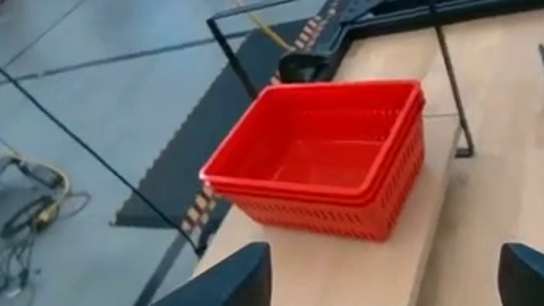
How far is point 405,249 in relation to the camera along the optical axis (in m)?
0.361

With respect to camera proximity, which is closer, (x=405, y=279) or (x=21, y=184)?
(x=405, y=279)

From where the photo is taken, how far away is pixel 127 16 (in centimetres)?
492.8

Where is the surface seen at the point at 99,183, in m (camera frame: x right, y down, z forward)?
(-0.904, 0.166, 2.866)

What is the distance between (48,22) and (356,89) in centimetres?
588.5

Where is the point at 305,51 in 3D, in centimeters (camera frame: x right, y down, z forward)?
(4.7, -13.5, 69.5)

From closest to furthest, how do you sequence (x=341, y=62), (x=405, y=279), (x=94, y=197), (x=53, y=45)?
(x=405, y=279), (x=341, y=62), (x=94, y=197), (x=53, y=45)

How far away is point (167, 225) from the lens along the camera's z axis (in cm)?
225.3

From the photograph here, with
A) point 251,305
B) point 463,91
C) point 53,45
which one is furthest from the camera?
point 53,45

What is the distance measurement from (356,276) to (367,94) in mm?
153

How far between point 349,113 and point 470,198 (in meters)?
0.129

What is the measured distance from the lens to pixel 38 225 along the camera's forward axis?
2816 millimetres

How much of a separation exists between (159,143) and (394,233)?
8.569 ft

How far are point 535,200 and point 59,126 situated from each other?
356.4cm

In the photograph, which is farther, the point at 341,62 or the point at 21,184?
the point at 21,184

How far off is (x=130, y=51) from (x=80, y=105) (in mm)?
608

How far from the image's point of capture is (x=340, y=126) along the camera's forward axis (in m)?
0.464

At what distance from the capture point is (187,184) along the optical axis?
2.417 metres

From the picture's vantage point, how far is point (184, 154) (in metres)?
2.656

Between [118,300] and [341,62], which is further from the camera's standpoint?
[118,300]

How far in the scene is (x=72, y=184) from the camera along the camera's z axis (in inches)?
117.94

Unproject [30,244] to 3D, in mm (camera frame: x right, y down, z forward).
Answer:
(-1187, 464, 2708)

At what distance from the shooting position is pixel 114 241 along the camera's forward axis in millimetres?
2367
